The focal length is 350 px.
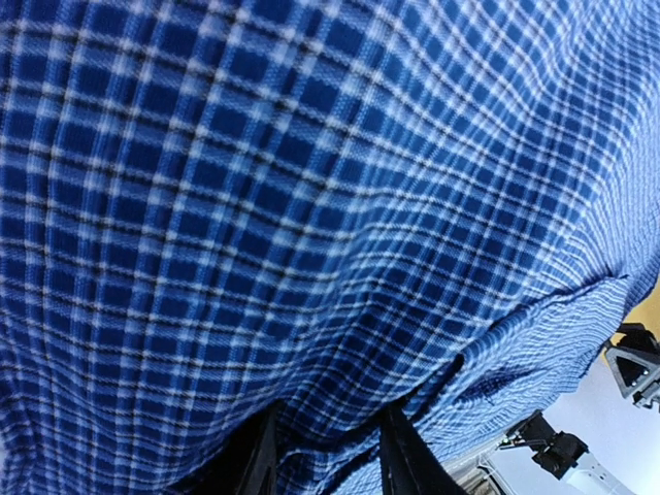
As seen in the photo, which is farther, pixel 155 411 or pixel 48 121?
pixel 155 411

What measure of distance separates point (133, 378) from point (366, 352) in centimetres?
5.5

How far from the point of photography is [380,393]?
3.38 inches

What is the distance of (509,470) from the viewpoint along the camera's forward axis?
727 mm

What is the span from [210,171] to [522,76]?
0.066m

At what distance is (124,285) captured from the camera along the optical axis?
0.050m

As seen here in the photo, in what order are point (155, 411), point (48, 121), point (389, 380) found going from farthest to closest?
point (389, 380)
point (155, 411)
point (48, 121)

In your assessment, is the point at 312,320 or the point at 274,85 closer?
the point at 274,85

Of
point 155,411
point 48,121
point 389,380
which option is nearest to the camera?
point 48,121

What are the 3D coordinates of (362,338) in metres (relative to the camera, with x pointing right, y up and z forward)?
(0.009, -0.024, 0.085)

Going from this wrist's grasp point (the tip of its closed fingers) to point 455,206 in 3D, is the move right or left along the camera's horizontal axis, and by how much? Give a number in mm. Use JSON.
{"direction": "right", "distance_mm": 29}

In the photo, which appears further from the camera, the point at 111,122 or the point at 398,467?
the point at 398,467

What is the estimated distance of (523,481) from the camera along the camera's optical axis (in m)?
0.689

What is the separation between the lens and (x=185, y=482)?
73 mm

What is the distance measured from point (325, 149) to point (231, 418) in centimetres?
6.0

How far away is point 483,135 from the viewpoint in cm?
6.8

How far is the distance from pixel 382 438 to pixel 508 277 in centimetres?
5.6

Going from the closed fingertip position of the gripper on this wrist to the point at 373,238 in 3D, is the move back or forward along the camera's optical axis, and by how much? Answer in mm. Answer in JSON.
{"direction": "back", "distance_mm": 23}

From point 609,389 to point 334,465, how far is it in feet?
3.019

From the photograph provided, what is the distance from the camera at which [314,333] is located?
0.075m

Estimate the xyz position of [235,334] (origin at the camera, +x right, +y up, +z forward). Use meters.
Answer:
(-0.017, -0.017, 0.061)

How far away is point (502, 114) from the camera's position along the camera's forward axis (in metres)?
0.067

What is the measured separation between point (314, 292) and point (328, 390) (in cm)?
4.2

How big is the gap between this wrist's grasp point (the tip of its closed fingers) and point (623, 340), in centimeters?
48.3

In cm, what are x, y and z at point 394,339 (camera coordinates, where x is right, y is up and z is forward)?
(1.6, -2.4, 8.2)

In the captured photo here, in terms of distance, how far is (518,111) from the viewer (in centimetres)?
6.9

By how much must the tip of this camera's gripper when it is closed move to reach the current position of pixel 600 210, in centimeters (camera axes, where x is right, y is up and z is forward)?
(12.2, 6.6, 3.0)
